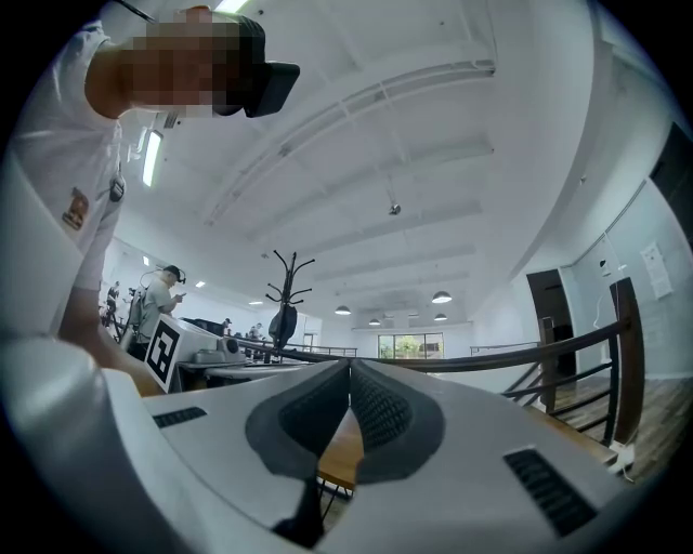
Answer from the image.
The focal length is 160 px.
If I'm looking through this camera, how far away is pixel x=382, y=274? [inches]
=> 257.2 inches
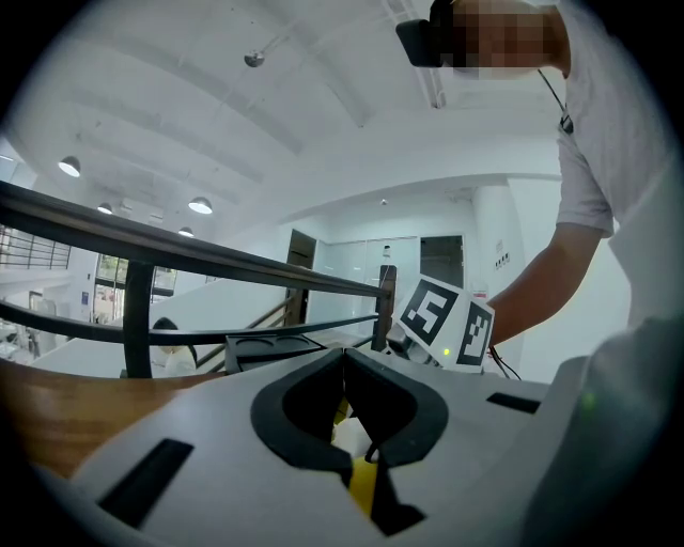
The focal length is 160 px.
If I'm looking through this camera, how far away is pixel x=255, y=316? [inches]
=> 87.0 inches
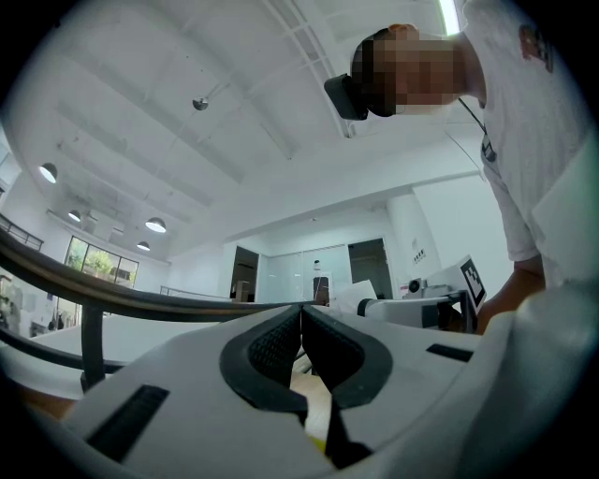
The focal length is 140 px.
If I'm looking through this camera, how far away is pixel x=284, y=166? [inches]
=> 123.5 inches
